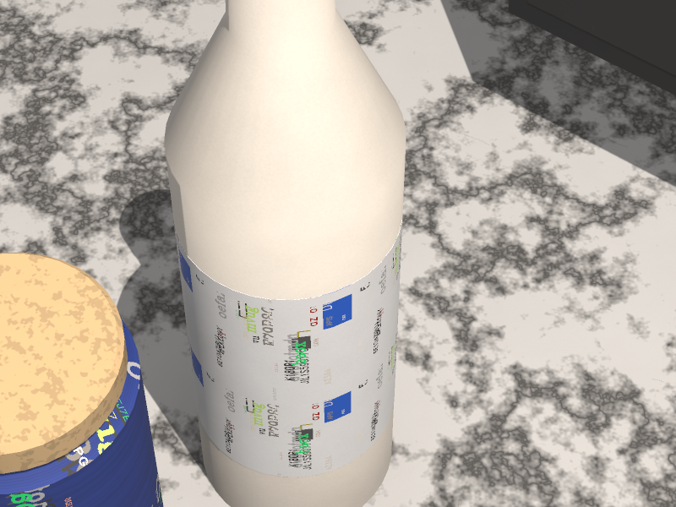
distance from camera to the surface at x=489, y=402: 0.690 m
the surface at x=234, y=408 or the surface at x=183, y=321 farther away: the surface at x=183, y=321
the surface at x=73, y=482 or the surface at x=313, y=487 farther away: the surface at x=313, y=487
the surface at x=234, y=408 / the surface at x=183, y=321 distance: 0.125 m
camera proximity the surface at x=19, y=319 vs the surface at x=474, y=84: the surface at x=19, y=319
